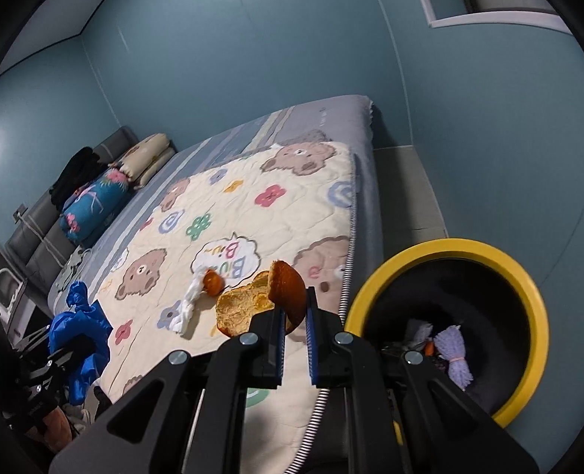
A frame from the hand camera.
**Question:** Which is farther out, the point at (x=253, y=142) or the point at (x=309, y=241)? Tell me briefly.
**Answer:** The point at (x=253, y=142), I'd say.

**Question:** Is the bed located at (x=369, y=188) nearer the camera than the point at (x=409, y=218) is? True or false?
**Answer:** true

